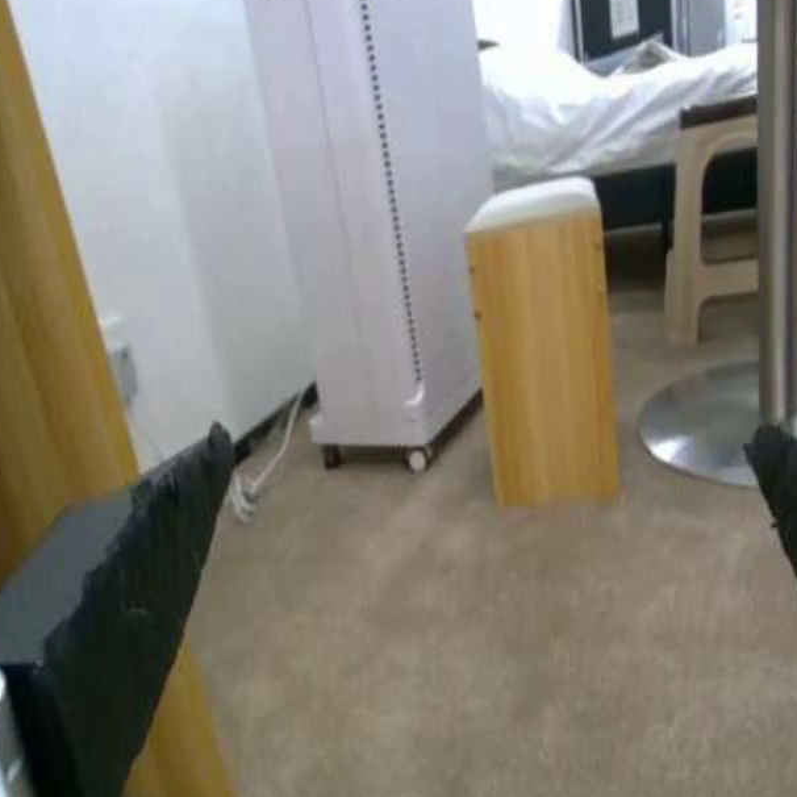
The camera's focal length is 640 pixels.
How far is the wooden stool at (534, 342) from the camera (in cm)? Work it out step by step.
Real size ≈ 22.1 cm
Opposite edges: (480, 348), (609, 336)
Apparent size = sqrt((609 - 480)^2 + (348 - 336)^2) = 130 px
Distance from the camera = focal length * real size / apparent size = 640 * 22.1 / 130 = 108.8 cm
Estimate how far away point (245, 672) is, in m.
0.962
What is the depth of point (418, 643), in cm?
93.0
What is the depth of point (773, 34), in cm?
103.5
